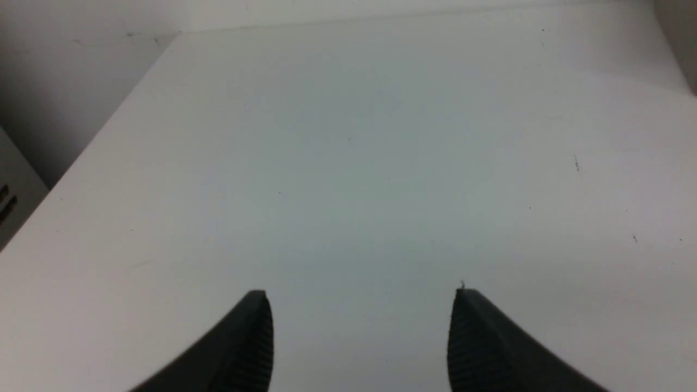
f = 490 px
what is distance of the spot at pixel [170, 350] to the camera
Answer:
approximately 27.3 centimeters
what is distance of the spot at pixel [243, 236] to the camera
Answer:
approximately 33.0 centimeters
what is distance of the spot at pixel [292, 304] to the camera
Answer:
approximately 28.6 centimeters
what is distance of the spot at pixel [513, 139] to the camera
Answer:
approximately 36.9 centimeters
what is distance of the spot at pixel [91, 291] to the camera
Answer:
approximately 31.1 centimeters
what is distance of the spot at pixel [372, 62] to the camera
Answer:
approximately 47.8 centimeters
